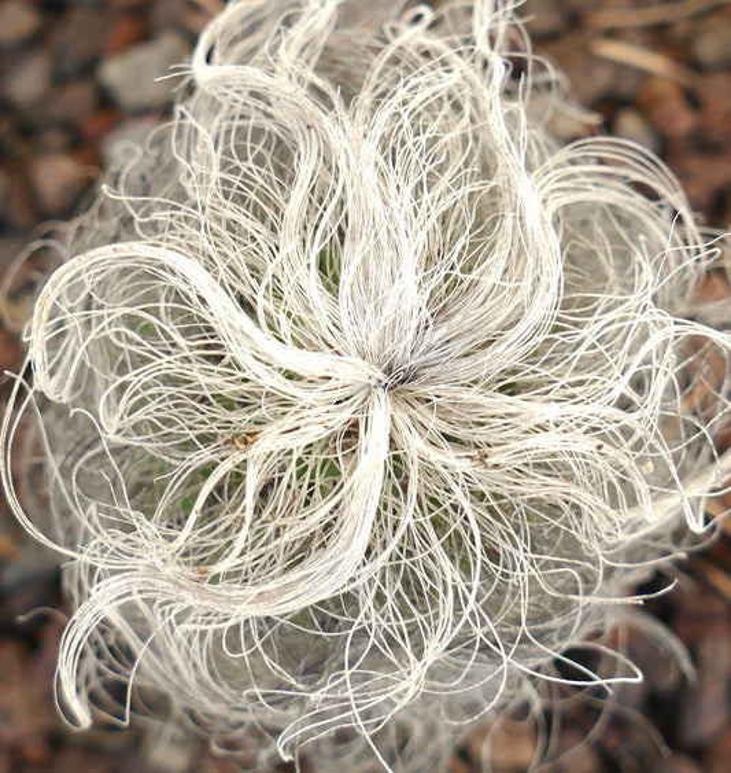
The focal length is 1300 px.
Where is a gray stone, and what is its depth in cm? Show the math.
Position in the image: (144, 72)
Edge pixels: (111, 96), (185, 41)
Span in the image = sqrt((185 - 111)^2 + (96 - 41)^2) = 92 px
Physical span ≈ 1.9 cm
Depth = focal length * physical span / span in the image = 1300 * 1.9 / 92 = 26.8 cm
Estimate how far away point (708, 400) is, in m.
0.230
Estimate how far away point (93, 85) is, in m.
0.270
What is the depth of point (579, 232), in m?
0.217
